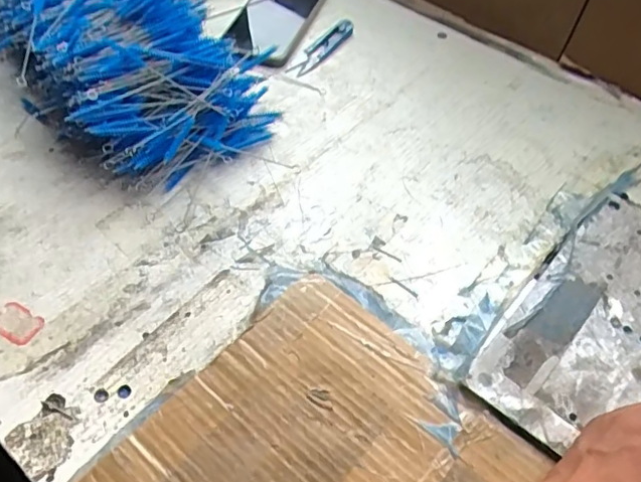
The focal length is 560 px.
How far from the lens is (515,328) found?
38.6 centimetres

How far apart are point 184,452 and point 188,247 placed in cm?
15.8

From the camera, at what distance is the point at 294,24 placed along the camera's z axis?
637mm

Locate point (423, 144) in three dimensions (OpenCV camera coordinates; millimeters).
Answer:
(95, -89, 521)

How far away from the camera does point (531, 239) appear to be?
0.452 metres

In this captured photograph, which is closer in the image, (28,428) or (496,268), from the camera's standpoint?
(28,428)

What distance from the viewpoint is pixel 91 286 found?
0.414 m

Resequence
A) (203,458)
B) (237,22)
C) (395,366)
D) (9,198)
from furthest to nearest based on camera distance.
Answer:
(237,22), (9,198), (395,366), (203,458)

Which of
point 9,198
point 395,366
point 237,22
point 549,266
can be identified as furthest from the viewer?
point 237,22

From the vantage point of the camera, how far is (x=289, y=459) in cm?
33.8

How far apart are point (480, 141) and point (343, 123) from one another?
0.129 meters

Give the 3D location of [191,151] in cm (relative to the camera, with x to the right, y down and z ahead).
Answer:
(-10.9, -7.6, 47.8)

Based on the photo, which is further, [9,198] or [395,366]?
[9,198]

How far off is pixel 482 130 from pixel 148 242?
32.2 centimetres

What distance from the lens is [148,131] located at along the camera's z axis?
458 mm

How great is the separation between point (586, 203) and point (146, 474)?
1.291 ft

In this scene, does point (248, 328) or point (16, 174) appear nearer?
point (248, 328)

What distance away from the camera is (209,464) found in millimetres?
337

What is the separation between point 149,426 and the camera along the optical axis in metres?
0.348

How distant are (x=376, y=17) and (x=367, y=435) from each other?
0.484 m

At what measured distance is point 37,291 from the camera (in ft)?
1.346

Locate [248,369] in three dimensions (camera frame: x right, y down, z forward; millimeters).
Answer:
(-48, 85, 372)

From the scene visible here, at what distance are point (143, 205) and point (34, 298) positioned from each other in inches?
4.18
